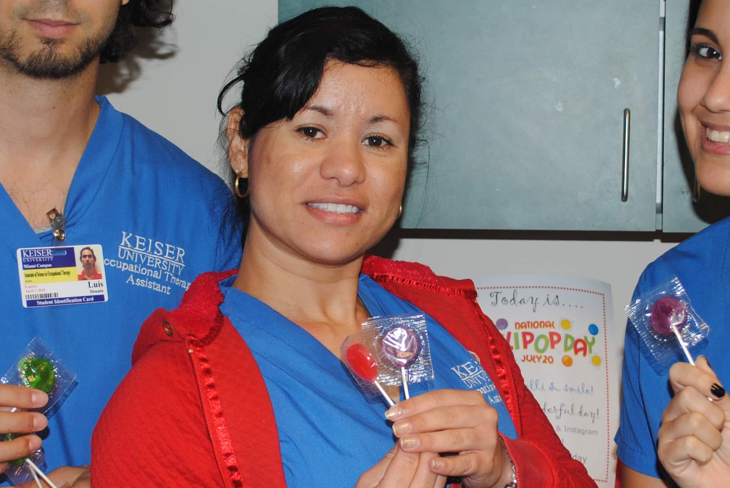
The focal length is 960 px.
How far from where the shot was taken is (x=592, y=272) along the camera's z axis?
2.30 m

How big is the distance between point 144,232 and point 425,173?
621 millimetres

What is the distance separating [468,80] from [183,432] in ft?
3.34

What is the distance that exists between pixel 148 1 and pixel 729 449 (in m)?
1.17

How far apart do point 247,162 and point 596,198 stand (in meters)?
0.83

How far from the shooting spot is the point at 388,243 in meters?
2.33

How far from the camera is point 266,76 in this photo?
3.95 feet

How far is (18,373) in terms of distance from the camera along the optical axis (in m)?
1.19

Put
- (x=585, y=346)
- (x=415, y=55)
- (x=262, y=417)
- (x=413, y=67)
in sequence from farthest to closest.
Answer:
(x=585, y=346)
(x=415, y=55)
(x=413, y=67)
(x=262, y=417)

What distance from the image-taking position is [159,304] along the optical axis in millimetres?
1408

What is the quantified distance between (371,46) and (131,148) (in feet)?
1.60

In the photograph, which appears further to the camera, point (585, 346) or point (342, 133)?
point (585, 346)

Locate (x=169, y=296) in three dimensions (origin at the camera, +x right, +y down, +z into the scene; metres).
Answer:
(-0.29, 0.08, 1.42)

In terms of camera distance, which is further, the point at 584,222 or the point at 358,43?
the point at 584,222

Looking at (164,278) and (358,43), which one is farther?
(164,278)

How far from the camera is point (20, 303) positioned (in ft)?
4.40

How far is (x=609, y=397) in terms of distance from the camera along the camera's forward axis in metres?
2.19

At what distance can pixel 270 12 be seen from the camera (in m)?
2.29

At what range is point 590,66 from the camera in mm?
1808

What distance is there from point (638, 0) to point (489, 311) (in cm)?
80

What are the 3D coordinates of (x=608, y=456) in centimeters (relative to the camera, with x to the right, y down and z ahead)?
(56, 49, 215)

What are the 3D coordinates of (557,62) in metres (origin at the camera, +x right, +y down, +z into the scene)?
(0.36, -0.34, 1.81)

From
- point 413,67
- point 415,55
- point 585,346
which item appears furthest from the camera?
point 585,346
